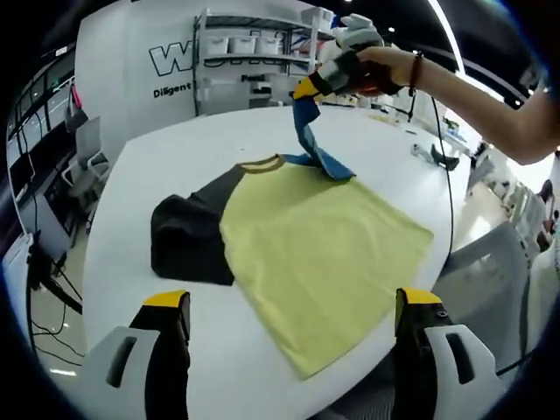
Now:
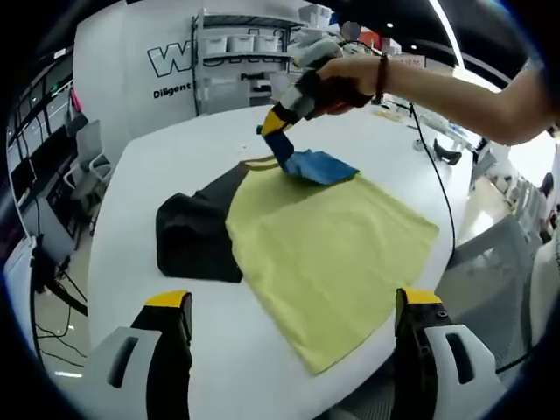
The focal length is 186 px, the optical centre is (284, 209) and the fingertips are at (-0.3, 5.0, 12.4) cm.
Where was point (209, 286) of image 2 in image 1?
[202, 288]
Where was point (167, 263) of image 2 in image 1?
[161, 265]
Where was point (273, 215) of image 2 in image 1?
[267, 219]
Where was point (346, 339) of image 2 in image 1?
[336, 344]
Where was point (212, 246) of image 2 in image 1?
[205, 248]
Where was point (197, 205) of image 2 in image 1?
[192, 207]
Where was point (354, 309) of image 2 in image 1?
[345, 314]
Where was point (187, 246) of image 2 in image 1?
[181, 247]
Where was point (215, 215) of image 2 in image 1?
[210, 218]
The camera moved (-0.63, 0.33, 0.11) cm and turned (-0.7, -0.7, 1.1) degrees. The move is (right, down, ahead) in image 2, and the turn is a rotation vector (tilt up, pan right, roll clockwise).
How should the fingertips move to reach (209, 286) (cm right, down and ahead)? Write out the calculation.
Same point in image 1: (202, 288)
Lens distortion: too large to triangulate
Depth by eye ~ 22.1 cm
Right of the camera ~ -10.1 cm
Down from the camera ~ 10.3 cm
From the fingertips = (right, down, depth) - fingertips = (-10.1, 10.3, 22.1) - (-0.3, 5.0, 12.4) = (-9.8, 5.3, 9.7) cm
Between the fingers? no
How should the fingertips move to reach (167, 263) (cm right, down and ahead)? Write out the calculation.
Same point in image 1: (161, 265)
Lens distortion: too large to triangulate
Depth by eye ~ 22.6 cm
Right of the camera ~ -17.2 cm
Down from the camera ~ 7.9 cm
From the fingertips = (right, down, depth) - fingertips = (-17.2, 7.9, 22.6) - (-0.3, 5.0, 12.4) = (-16.9, 2.9, 10.2) cm
Between the fingers? no
